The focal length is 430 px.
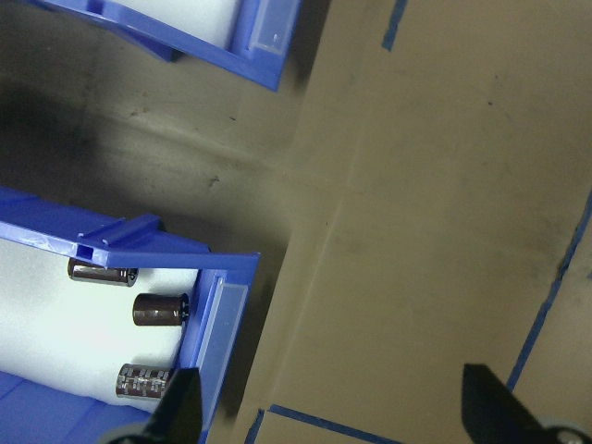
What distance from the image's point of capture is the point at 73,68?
0.393 metres

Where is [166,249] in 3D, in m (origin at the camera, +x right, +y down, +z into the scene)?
(-0.106, 0.022, 0.341)

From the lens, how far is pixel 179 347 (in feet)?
1.352

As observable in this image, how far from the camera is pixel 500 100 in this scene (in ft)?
1.309

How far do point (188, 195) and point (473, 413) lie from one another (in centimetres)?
33.2

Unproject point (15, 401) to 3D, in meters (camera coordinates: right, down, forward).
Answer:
(-0.257, 0.163, 0.384)

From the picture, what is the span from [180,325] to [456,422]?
30.6 cm

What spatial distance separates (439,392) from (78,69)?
1.565 feet

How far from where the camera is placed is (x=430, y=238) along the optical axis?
16.53 inches

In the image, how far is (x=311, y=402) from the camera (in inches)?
17.64

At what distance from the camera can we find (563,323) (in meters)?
0.434

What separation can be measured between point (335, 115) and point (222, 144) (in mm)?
110

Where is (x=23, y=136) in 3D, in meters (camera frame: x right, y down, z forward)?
(-0.261, -0.080, 0.403)

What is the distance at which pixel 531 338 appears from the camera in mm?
437

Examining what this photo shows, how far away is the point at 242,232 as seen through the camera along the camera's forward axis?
1.372 feet

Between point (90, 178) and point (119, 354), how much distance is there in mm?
173

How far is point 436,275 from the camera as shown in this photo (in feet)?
1.398

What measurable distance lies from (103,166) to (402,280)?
1.022 feet
